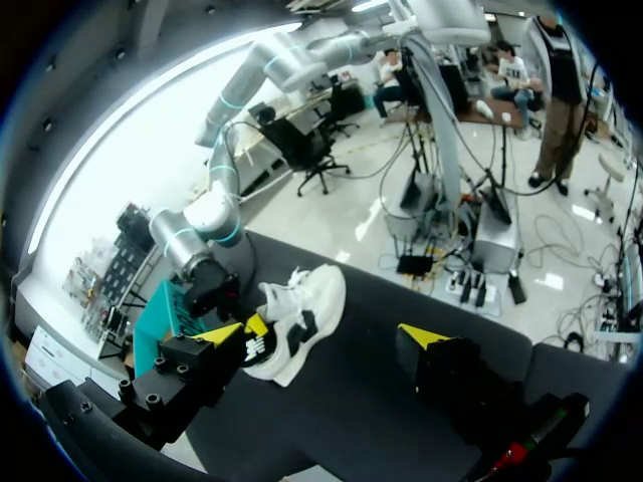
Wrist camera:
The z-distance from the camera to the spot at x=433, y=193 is 1120 mm.
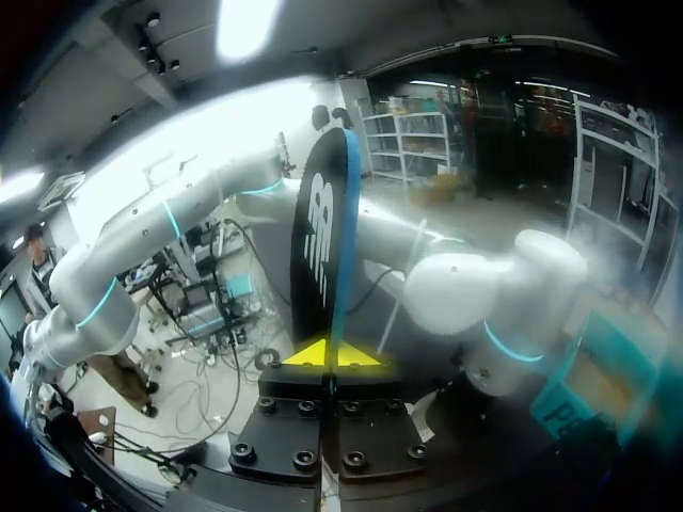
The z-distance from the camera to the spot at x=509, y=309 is 173 mm.
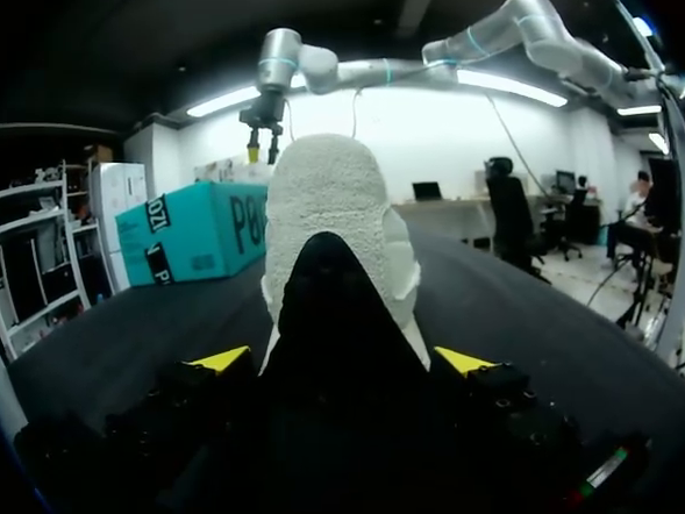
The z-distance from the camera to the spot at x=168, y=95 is 2355 mm.
